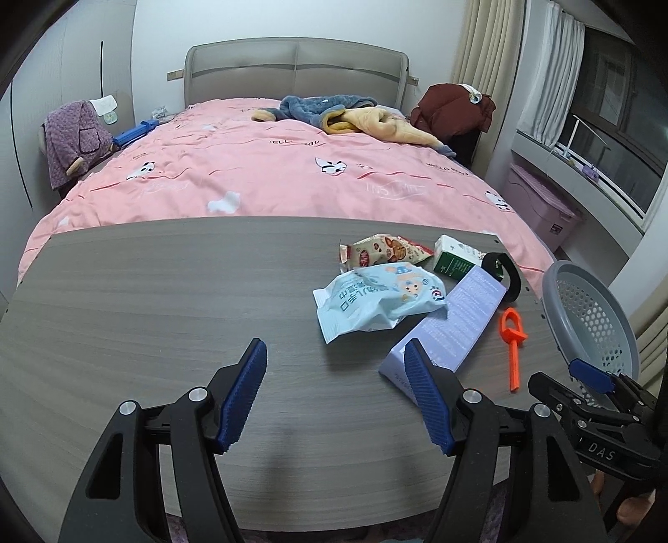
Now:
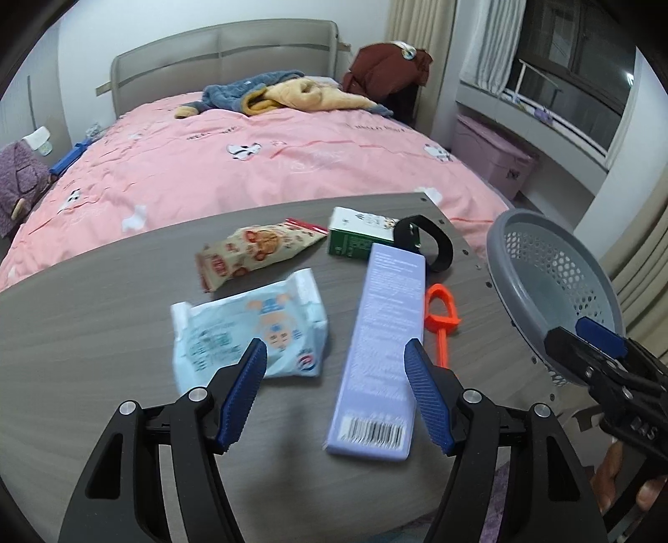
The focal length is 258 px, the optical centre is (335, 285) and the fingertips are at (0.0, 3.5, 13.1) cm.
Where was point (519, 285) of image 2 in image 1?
[567, 321]
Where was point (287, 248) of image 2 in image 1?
[409, 258]
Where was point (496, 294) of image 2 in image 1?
[548, 325]
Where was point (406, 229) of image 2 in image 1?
[491, 262]
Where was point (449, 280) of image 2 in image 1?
[516, 307]
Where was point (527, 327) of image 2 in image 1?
[570, 353]
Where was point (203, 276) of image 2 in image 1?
[348, 265]
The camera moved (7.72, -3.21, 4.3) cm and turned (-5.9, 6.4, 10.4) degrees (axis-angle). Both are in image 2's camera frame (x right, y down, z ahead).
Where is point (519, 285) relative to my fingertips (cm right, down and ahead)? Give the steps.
Match in image 1: (567, 321)
Lens distortion: too large to triangulate
Estimated depth ≈ 20.4 cm
Right of the camera ≈ 18.0 cm
Down from the camera ≈ 0.0 cm
From the fingertips = (right, down, depth) − fingertips = (18.0, 0.0, 20.4) − (0.0, 3.5, 13.1) = (18.0, -3.5, 7.3) cm
Would closing now pinch that exact spot? no
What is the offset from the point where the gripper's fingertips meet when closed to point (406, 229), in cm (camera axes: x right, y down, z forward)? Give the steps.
Match in image 1: (491, 262)
Lens distortion: too large to triangulate
Estimated depth ≈ 21.5 cm
Right of the camera ≈ 6.2 cm
Down from the camera ≈ -4.9 cm
From the fingertips = (right, down, depth) − fingertips = (6.2, -4.9, 21.5) − (0.0, 3.5, 13.1) = (6.2, -8.4, 8.4) cm
Would closing now pinch that exact spot? no
